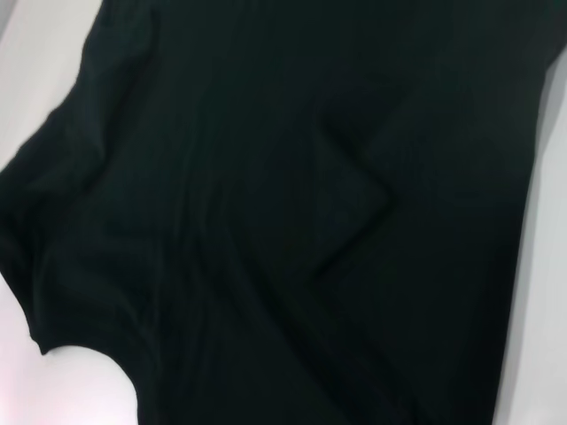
### How far does the point at column 513, row 165 lie from the point of view of this shot (centimeters)?
24.5 centimetres.

### How far does the point at column 56, row 327 lie from the point of view of this shot (centimeters)?
45.5 centimetres.

### How far does the point at column 139, row 248 lie from the point of view of this shot (centimeters)?
40.8 centimetres.

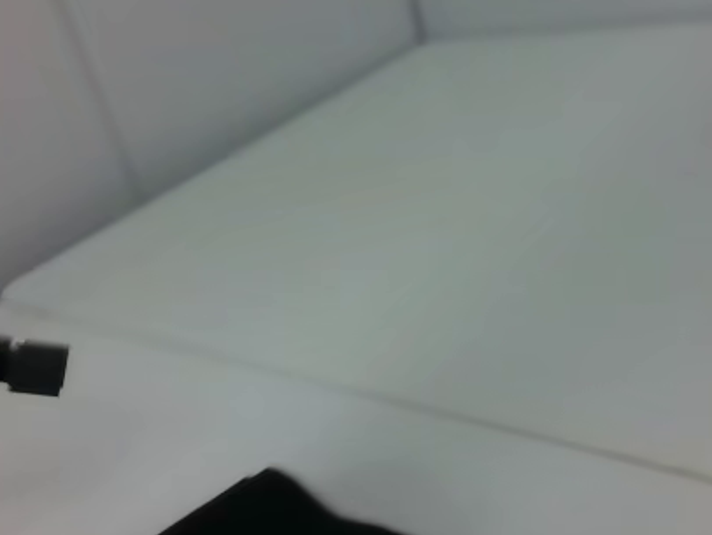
### How far does the point at column 44, row 306 lie from the point of view of this shot (centimeters)?
79.7 centimetres.

### How far does the point at column 260, row 434 lie from the point of view of this shot (centimeters)?
54.9 centimetres.

### How far does the point at column 428, row 393 lie from the point of view of this shot (centimeters)?
53.9 centimetres.

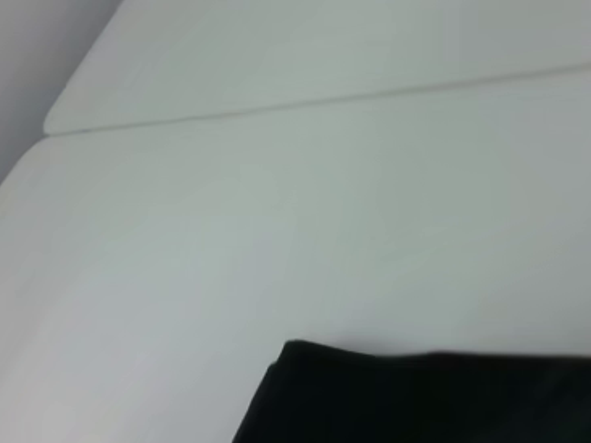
### How far does the point at column 475, row 99 lie from the point of view of this shot (centimeters)?
45.8 centimetres.

### How far does the point at column 161, row 358 lie from the point of view of this shot (centimeters)?
49.4 centimetres.

### How far does the point at column 145, row 393 lie from the point of view of this shot (centimeters)?
48.4 centimetres.

